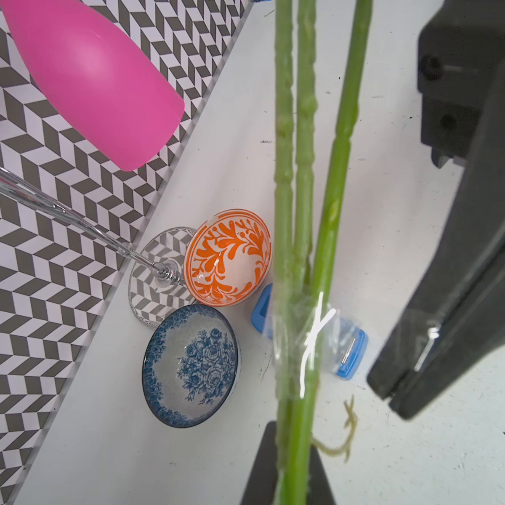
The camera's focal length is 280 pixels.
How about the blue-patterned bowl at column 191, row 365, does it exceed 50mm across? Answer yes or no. yes
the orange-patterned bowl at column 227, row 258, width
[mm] approx. 104mm
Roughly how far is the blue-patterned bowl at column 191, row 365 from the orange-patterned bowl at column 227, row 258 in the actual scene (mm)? approx. 130mm
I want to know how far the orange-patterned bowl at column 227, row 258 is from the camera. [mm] approx. 364mm
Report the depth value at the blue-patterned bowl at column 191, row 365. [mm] approx. 339mm
